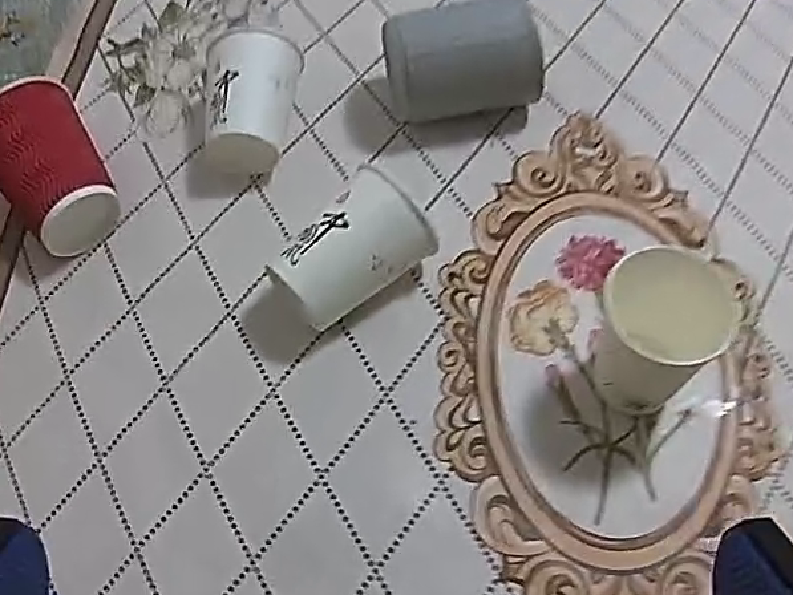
the on-screen vertical direction for getting the white printed paper cup located at (254, 65) to the oval floral medallion is down
The photo shows the oval floral medallion, relative to the red ribbed paper cup located at (33, 144), on the right.
The answer for where the red ribbed paper cup located at (33, 144) is vertically in the image relative to the oval floral medallion is up.
Toward the grey cylindrical cup located at (453, 59), the oval floral medallion must move in the image in this vertical direction: up.
